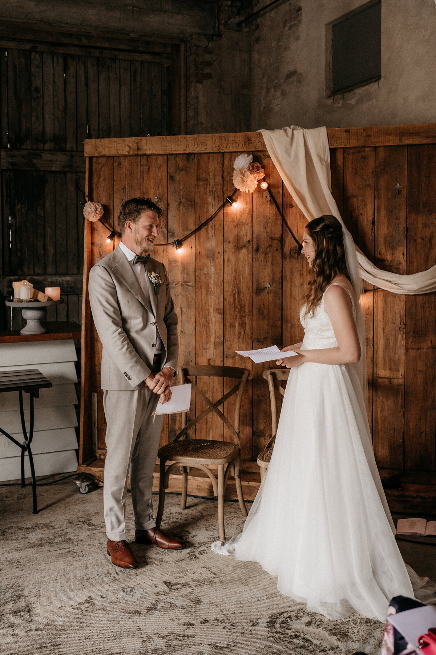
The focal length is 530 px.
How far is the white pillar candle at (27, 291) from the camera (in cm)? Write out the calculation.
Edge pixels: (25, 280), (25, 299)
True size: about 14.8 cm
Size in pixels = 299 - 280 = 19 px
Depth = focal length * true size / size in pixels = 530 * 14.8 / 19 = 412.8 cm
